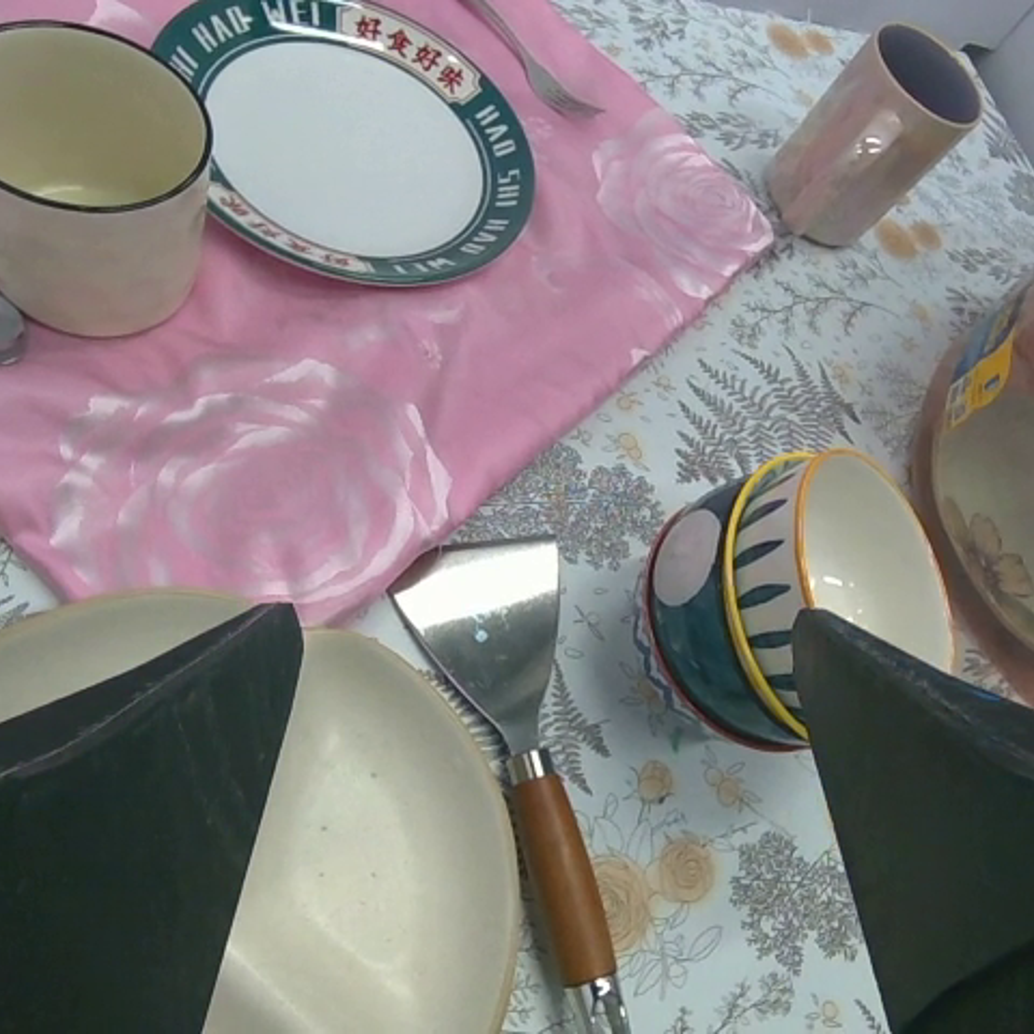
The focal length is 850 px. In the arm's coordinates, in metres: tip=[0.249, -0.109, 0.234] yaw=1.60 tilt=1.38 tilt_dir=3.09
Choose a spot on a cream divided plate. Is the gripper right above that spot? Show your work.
Cream divided plate: pixel (380, 905)
Spot straight below the gripper: (336, 800)
Gap right in the image ≈ 0.020 m
Gap up in the image ≈ -0.035 m
Image right, in the arm's axes = (cos(yaw), sin(yaw)) = (cos(1.60), sin(1.60)) = (-0.029, 1.000)
Image up, in the arm's axes = (-sin(yaw), cos(yaw)) = (-1.000, -0.029)
Move = gap right × image right + gap up × image up = 0.020 × (-0.029, 1.000) + (-0.035) × (-1.000, -0.029) = (0.034, 0.021) m
Target = tip + move = (0.249, -0.109) + (0.034, 0.021) = (0.283, -0.088) m
Length of the move = √(0.034² + 0.021²) = 0.040 m
Lined up (within 0.02 m)? 0.040 ≥ 0.02, so no
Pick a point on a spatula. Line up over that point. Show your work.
Spatula: pixel (479, 604)
Spot straight below the gripper: (336, 800)
Gap right in the image ≈ 0.056 m
Gap up in the image ≈ 0.092 m
Image right, in the arm's axes = (cos(yaw), sin(yaw)) = (cos(1.60), sin(1.60)) = (-0.029, 1.000)
Image up, in the arm's axes = (-sin(yaw), cos(yaw)) = (-1.000, -0.029)
Move = gap right × image right + gap up × image up = 0.056 × (-0.029, 1.000) + 0.092 × (-1.000, -0.029) = (-0.094, 0.053) m
Target = tip + move = (0.249, -0.109) + (-0.094, 0.053) = (0.155, -0.056) m
Length of the move = √((-0.094)² + 0.053²) = 0.108 m
Lined up already (within 0.02 m)? 0.108 ≥ 0.02, so no
